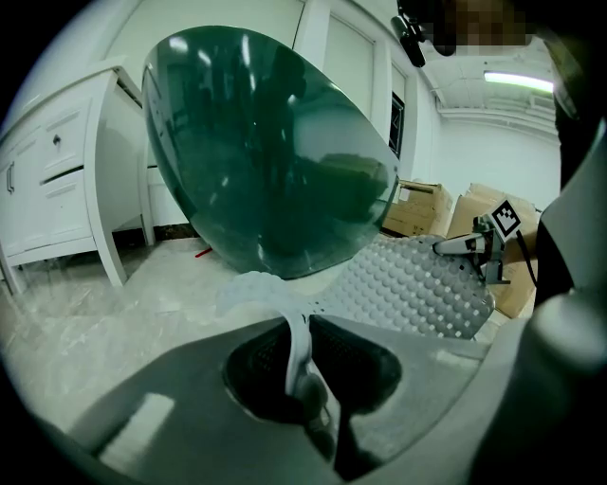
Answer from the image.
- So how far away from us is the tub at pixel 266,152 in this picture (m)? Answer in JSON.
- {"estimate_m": 0.231}
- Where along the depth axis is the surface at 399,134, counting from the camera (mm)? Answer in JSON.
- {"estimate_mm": 1546}
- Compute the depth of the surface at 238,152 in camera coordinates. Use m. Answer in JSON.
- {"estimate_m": 0.217}
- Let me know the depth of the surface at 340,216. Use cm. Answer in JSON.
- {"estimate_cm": 45.2}
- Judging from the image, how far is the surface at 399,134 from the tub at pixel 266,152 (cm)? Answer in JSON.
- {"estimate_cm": 240.4}
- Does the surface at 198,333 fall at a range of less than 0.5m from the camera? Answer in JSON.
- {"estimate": true}
